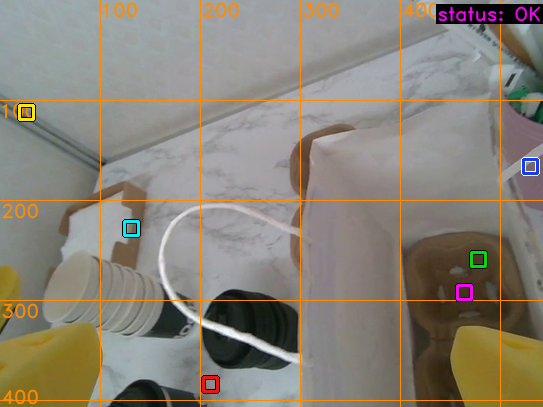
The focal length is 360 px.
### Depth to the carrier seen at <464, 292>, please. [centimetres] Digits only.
38.8

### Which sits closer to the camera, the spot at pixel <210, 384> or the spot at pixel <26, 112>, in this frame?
spot at pixel <210, 384>

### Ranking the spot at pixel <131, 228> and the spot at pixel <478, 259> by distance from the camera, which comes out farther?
spot at pixel <131, 228>

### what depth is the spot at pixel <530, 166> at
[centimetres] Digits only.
34.0

